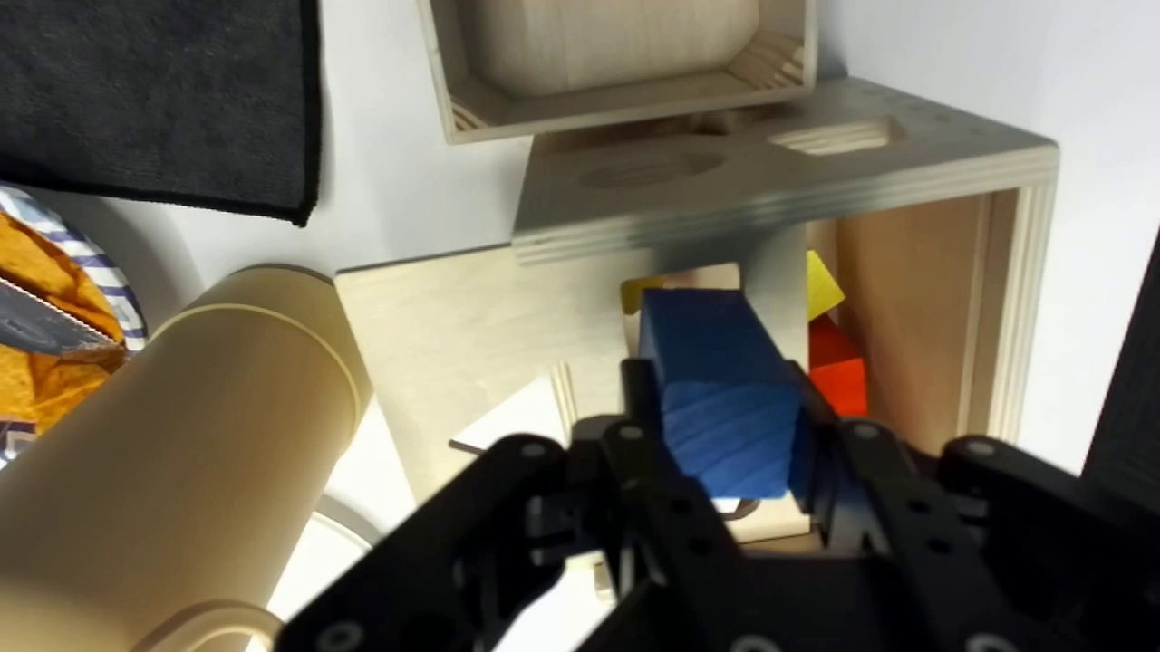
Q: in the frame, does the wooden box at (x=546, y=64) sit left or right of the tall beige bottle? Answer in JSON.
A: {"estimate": "right"}
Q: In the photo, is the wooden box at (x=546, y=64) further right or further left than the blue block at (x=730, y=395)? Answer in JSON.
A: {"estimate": "left"}
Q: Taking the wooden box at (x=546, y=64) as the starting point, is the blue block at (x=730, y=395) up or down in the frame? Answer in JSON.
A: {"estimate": "down"}
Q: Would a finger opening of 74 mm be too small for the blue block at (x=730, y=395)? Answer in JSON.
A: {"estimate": false}
